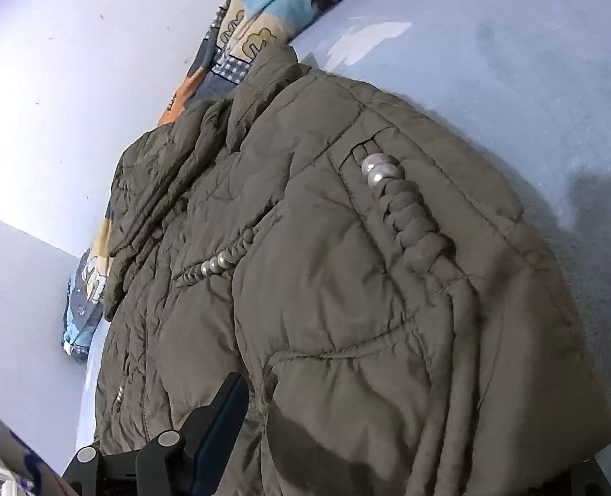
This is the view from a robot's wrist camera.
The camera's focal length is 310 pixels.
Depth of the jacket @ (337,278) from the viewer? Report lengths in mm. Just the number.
100
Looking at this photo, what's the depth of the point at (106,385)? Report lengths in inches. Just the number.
13.4
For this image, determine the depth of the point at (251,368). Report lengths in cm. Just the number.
12.9
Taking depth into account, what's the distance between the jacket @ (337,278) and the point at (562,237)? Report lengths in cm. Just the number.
8.3
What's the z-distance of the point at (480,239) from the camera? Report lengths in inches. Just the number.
3.1
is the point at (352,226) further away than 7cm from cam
Yes
